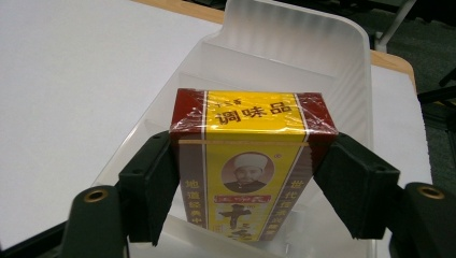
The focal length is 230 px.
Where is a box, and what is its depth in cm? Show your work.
Pixel: (252, 138)
Endpoints: (178, 163), (313, 167)
Apparent size = sqrt((313 - 178)^2 + (167 - 163)^2) = 135 px
Real size ≈ 5.1 cm
Distance = focal length * real size / apparent size = 230 * 5.1 / 135 = 8.7 cm
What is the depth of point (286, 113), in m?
0.085
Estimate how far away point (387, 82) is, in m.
0.299
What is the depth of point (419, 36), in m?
1.658
